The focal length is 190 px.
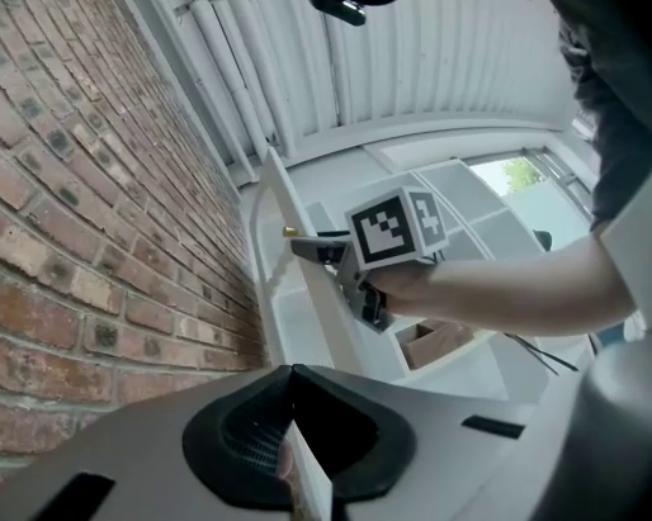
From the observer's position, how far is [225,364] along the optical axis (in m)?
0.39

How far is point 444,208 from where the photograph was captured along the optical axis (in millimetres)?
644

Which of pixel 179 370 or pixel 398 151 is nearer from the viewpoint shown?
pixel 179 370

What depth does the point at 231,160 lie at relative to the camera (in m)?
1.28

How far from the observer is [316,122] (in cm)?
133.7

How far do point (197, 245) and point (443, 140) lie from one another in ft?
7.03

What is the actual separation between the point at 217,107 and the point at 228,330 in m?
1.01

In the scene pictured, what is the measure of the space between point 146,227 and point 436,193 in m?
0.88

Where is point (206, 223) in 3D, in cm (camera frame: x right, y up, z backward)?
(-39.9, 13.2, -56.5)

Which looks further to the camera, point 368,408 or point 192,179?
point 192,179

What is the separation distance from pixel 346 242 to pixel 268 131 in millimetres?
1442

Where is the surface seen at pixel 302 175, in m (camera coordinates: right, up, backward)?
(-0.157, 0.622, -1.338)

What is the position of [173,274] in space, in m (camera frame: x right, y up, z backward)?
(-0.315, -0.025, -0.320)

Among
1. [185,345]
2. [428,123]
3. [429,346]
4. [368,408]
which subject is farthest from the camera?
[428,123]

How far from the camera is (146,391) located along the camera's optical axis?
0.518 feet

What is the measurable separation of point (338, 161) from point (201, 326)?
1.43 m

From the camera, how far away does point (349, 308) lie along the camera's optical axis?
245 millimetres

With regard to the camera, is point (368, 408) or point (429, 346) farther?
point (429, 346)

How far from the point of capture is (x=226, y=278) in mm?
588

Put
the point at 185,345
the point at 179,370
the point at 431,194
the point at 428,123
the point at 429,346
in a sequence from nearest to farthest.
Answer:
the point at 431,194 < the point at 179,370 < the point at 185,345 < the point at 429,346 < the point at 428,123

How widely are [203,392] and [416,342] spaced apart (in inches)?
20.67

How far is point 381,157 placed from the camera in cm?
135.1

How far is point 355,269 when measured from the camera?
0.21 meters
